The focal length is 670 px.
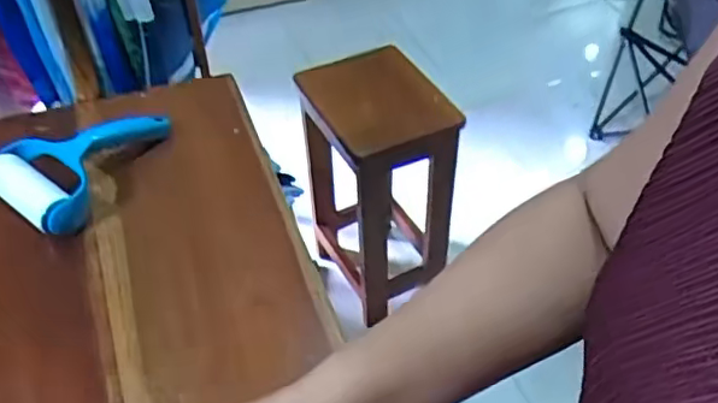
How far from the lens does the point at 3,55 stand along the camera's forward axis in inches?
53.64

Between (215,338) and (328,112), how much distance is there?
2.439 feet

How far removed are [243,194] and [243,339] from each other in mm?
381

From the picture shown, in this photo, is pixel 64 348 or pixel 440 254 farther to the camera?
pixel 440 254

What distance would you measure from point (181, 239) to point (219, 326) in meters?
0.092

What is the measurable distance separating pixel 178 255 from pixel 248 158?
369 millimetres

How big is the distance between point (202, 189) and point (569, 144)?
1.924 metres

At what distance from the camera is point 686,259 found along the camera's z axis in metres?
0.220

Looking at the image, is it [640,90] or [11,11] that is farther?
[640,90]

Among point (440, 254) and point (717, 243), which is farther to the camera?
point (440, 254)

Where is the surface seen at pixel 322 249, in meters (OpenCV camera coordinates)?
(-0.095, 0.128, 1.756)

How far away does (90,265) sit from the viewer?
0.671m

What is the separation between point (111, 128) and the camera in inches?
28.82

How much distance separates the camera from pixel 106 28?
131.1 centimetres

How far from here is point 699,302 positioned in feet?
0.688

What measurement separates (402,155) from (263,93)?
1385 mm

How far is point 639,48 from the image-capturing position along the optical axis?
6.376 feet

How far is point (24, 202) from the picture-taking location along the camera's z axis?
27.14 inches

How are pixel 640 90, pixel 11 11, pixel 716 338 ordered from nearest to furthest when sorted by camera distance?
pixel 716 338 < pixel 11 11 < pixel 640 90

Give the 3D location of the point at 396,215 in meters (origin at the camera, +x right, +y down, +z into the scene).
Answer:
(0.097, 0.038, 1.711)

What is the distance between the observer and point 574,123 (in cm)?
248.6

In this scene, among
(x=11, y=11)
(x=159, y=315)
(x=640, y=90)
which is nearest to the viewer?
(x=159, y=315)

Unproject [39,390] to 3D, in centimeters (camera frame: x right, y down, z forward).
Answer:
(-30.4, 18.1, 64.1)
